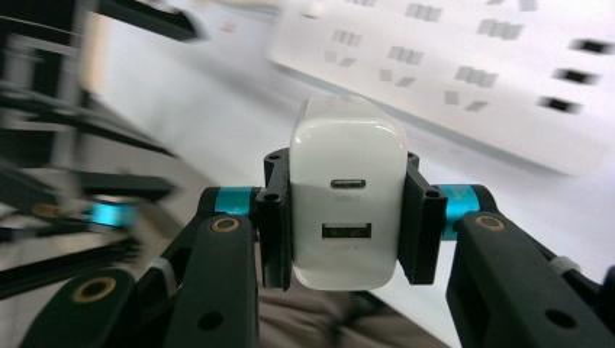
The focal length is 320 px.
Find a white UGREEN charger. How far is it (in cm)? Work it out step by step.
Location: (348, 151)
Edges: (292, 192), (402, 192)
Apparent span = 402 − 292 = 110 px
Actual span ≈ 3.3 cm
Depth = focal length × actual span ÷ apparent span = 320 × 3.3 ÷ 110 = 9.6 cm
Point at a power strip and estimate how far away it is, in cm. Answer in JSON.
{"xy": [493, 67], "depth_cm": 16.3}
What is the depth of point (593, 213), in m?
0.168
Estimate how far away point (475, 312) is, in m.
0.069
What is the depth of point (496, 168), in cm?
19.0
